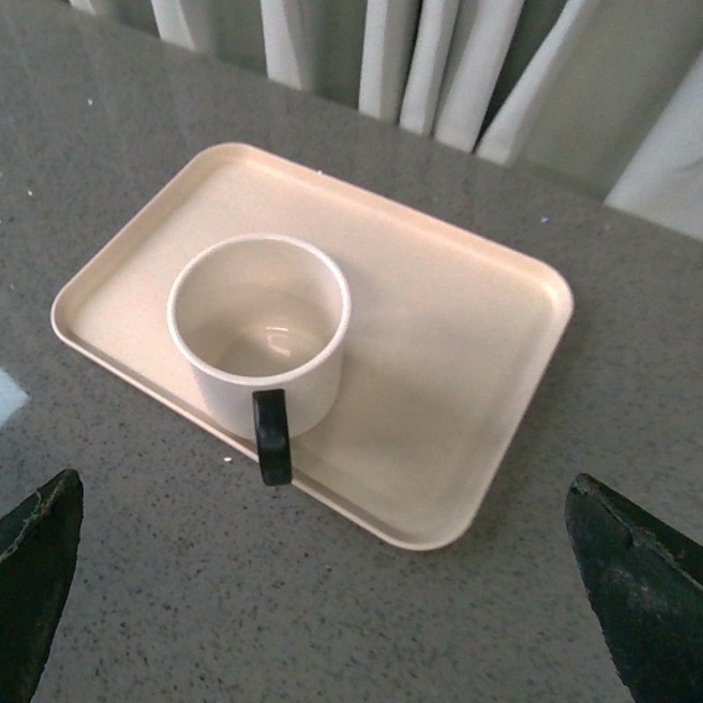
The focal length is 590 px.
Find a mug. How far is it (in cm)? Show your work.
Pixel: (258, 308)
Opposite edges: (225, 241), (315, 424)
Size in the image = √((315 − 225)² + (424 − 241)²) = 204 px
Real size ≈ 11.1 cm
Depth = focal length × real size ÷ size in the image = 590 × 11.1 ÷ 204 = 32.1 cm
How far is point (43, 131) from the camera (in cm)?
50.2
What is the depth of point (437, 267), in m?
0.40
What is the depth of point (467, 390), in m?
0.35
